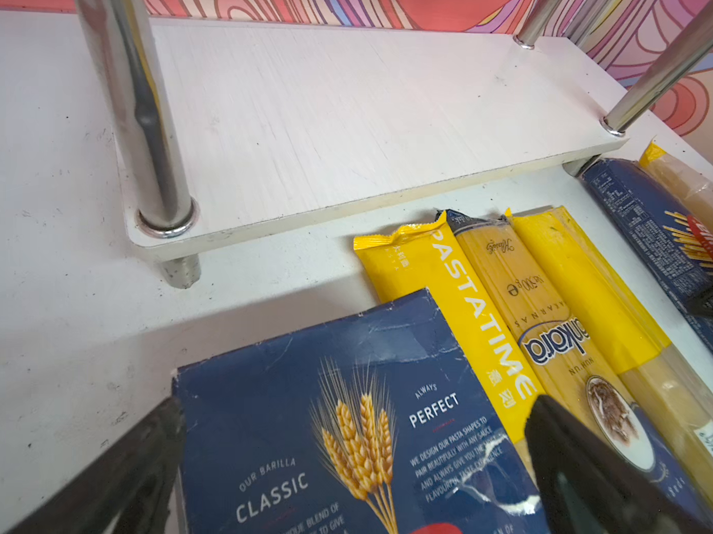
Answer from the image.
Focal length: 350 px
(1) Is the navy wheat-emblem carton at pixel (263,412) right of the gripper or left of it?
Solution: left
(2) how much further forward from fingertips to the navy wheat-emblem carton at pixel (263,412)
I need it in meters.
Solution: about 0.039 meters
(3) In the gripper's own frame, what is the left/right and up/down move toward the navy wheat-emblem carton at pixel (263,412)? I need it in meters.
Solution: left by 0.039 meters, down by 0.048 meters
